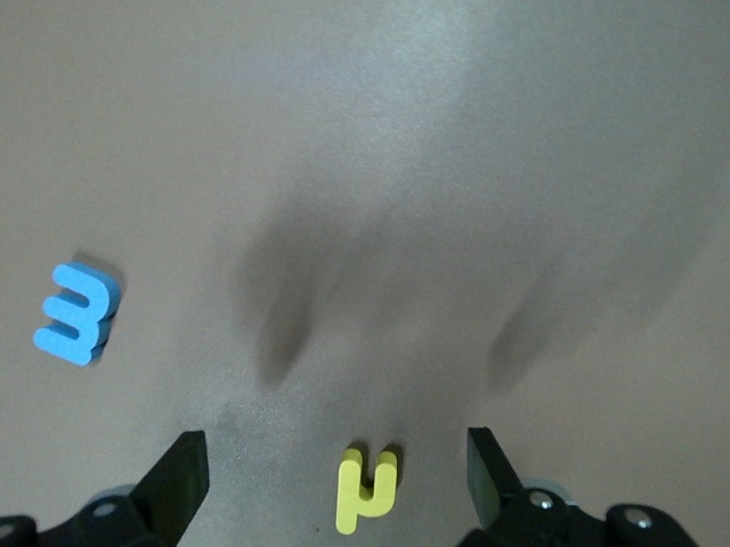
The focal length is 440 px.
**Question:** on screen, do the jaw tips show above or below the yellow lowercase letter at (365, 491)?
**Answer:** Above.

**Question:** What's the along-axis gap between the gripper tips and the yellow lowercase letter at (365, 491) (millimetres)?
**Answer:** 11 mm.

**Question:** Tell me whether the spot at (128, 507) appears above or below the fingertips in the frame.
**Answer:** Below.

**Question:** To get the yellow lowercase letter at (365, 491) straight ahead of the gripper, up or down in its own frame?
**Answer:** Down.

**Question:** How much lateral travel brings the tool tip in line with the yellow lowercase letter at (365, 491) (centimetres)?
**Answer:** Right by 1.0 cm.

